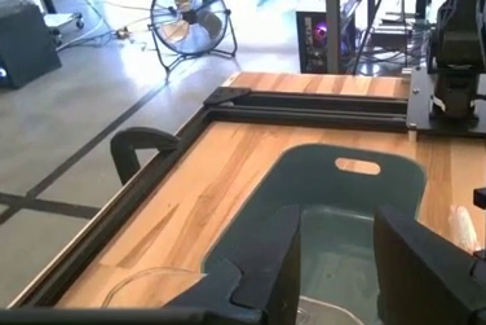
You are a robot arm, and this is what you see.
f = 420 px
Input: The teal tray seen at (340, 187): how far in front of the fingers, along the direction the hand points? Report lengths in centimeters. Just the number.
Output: 30.9
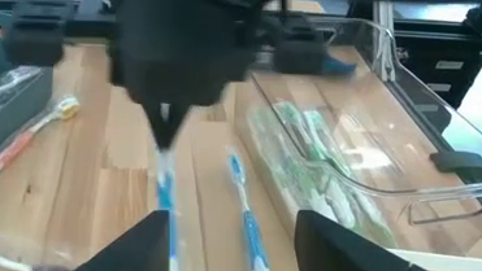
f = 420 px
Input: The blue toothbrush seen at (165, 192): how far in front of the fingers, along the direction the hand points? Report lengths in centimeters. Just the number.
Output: 24.7
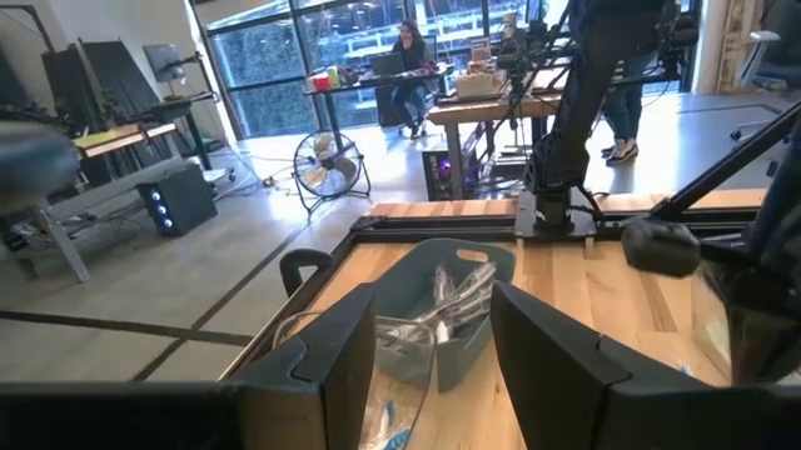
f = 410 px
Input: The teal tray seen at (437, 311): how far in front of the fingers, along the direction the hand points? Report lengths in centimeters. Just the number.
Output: 34.3
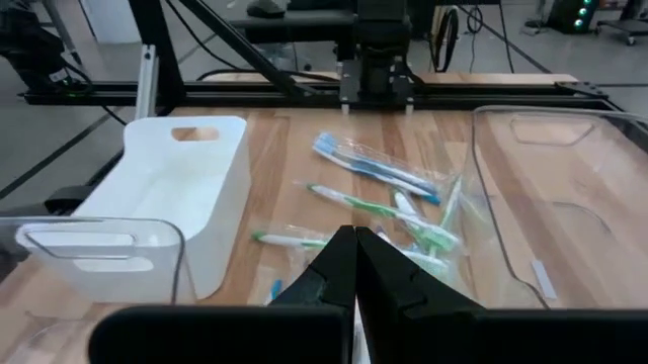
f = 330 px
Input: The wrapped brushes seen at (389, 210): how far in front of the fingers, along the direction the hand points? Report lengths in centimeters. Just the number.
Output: 22.0
